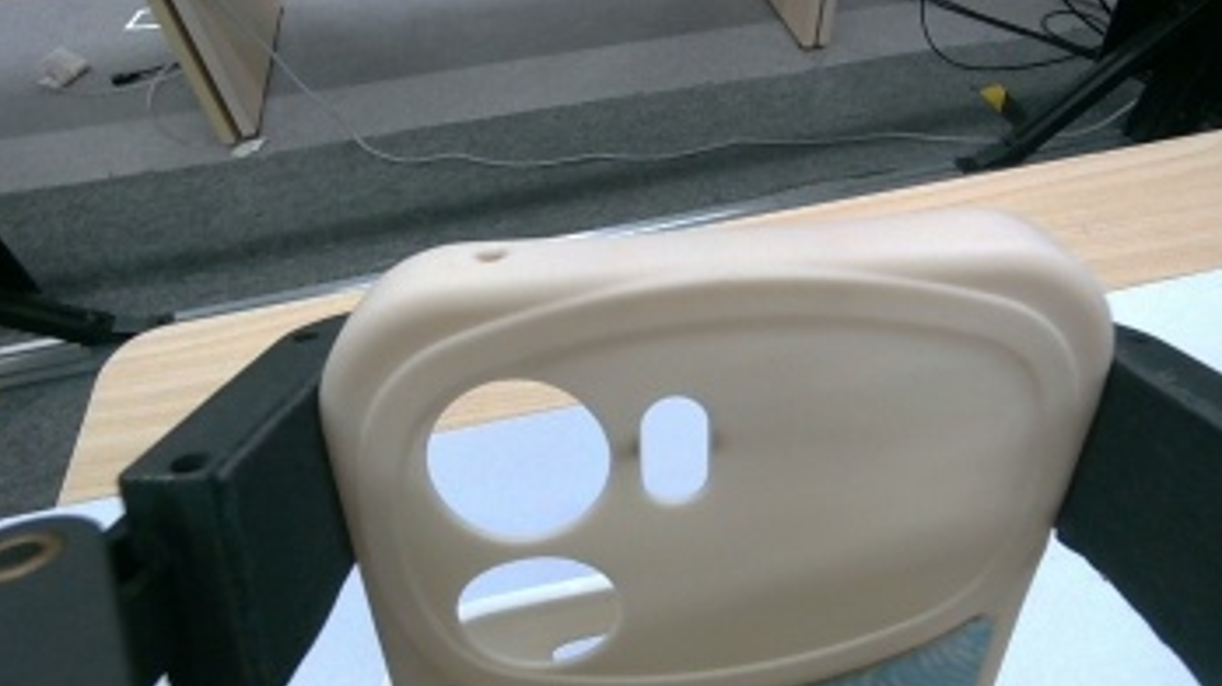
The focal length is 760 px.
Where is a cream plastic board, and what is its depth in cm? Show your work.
Pixel: (884, 348)
Endpoints: (334, 464), (1073, 459)
Span in the image = sqrt((1073 - 334)**2 + (464 - 459)**2) = 739 px
Real span ~ 8.0 cm
Depth = focal length * real span / span in the image = 760 * 8.0 / 739 = 8.2 cm
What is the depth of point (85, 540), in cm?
6.1
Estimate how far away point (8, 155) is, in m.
1.519
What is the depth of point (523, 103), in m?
1.582
